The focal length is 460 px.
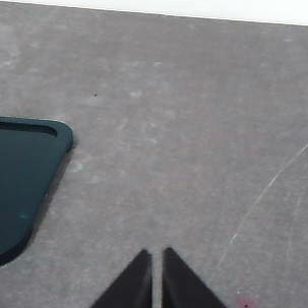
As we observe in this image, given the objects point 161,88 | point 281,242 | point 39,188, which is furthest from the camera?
point 161,88

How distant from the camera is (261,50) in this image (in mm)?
590

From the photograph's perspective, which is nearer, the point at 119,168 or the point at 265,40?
the point at 119,168

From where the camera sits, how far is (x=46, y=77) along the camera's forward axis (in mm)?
486

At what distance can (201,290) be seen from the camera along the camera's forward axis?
96mm

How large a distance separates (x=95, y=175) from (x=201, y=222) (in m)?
0.091

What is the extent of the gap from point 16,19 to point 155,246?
18.31 inches

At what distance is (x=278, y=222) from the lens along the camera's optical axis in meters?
0.314

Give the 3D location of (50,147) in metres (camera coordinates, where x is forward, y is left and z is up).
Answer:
(0.369, 0.084, 0.006)

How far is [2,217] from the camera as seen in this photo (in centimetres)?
29.7

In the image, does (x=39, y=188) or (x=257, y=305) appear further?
(x=39, y=188)

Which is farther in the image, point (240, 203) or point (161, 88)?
point (161, 88)

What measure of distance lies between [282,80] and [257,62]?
0.179 feet

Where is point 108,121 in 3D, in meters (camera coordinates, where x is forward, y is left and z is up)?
(0.416, 0.042, 0.030)

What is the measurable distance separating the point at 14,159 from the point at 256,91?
26.6 cm

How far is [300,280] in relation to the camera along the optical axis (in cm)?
27.2

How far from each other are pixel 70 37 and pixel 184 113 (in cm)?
23.3

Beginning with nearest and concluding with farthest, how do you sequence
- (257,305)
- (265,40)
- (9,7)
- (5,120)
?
(257,305) → (5,120) → (265,40) → (9,7)

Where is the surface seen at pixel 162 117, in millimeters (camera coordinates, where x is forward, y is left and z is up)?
(429, -8, 34)

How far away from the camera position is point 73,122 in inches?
16.17

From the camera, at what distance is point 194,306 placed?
0.293 feet

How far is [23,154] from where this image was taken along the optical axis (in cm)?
35.9

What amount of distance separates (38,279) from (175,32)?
44.8cm
